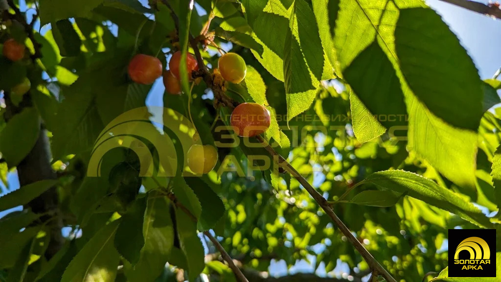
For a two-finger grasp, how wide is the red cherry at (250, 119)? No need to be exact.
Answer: Roughly 2 centimetres
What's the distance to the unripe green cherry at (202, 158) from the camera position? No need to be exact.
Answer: Roughly 26 centimetres
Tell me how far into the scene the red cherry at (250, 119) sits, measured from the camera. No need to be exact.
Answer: Roughly 24 centimetres
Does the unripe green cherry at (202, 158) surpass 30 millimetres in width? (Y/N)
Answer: N
